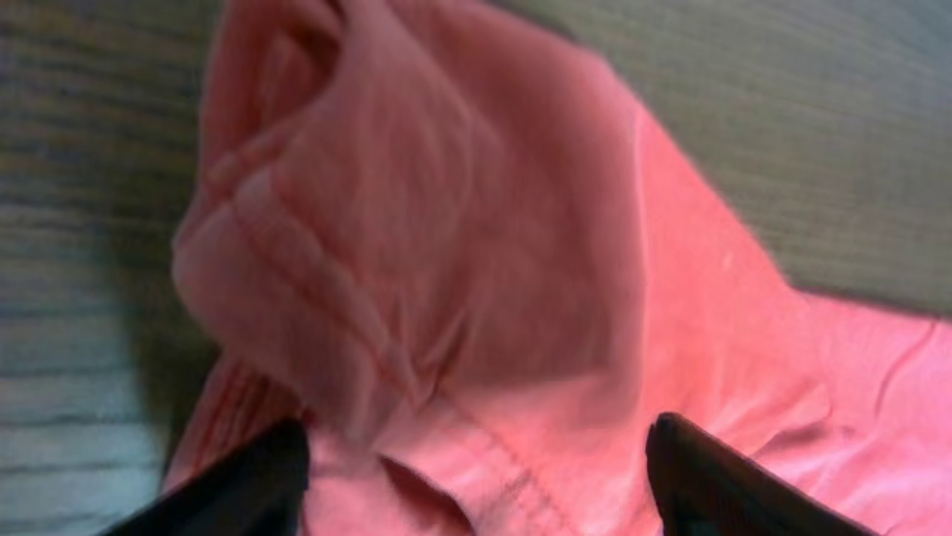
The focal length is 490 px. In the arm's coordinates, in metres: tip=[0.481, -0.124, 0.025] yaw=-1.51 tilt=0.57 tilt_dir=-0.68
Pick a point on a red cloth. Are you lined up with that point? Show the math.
Red cloth: at (478, 282)
Going straight down, the gripper lands at: (442, 409)
Offset right in the image ≈ 0.010 m
Offset up in the image ≈ 0.029 m
Image right, in the arm's axes = (cos(yaw), sin(yaw)) = (cos(-1.51), sin(-1.51)) = (0.061, -0.998)
Image up, in the arm's axes = (-sin(yaw), cos(yaw)) = (0.998, 0.061)
Move = offset right · image right + offset up · image up = 0.010 · (0.061, -0.998) + 0.029 · (0.998, 0.061) = (0.030, -0.008) m
New position = tip + move = (0.481, -0.124) + (0.030, -0.008) = (0.511, -0.132) m
Distance to move = √(0.030² + (-0.008)²) = 0.031 m
Lined up (within 0.02 m)? 0.031 ≥ 0.02, so no
